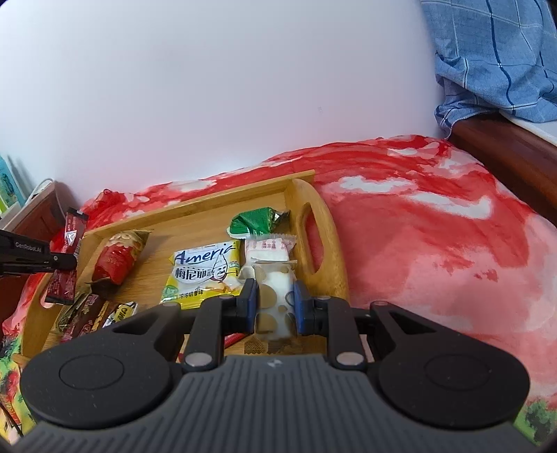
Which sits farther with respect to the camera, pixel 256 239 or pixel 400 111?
pixel 400 111

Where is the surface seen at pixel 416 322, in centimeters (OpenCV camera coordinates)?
(4.7, 3.3, 7.2)

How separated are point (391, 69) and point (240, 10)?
0.303 m

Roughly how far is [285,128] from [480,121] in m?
0.385

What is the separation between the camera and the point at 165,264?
25.9 centimetres

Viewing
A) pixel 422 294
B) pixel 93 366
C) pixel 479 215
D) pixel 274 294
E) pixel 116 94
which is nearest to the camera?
pixel 93 366

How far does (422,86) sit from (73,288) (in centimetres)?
65.8

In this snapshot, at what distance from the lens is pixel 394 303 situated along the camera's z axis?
169 millimetres

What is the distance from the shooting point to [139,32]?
0.356 meters

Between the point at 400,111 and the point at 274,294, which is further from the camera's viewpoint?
the point at 400,111

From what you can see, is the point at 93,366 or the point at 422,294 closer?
the point at 93,366

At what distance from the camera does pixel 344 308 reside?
0.288 ft

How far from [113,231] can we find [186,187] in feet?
0.574

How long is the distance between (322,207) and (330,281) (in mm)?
75

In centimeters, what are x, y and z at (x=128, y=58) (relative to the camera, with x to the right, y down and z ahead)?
(-29.7, -33.0, 38.5)

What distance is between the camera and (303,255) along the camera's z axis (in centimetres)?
21.1

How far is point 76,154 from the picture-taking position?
1.634 feet

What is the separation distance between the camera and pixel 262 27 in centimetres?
37.1

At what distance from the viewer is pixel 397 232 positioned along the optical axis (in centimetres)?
22.9

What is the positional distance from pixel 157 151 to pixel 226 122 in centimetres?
16.7

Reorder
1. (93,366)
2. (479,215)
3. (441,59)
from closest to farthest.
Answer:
(93,366), (479,215), (441,59)

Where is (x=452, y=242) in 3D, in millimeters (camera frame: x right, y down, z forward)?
(164, 19, 200)

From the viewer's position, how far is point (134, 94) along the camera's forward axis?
43.3cm
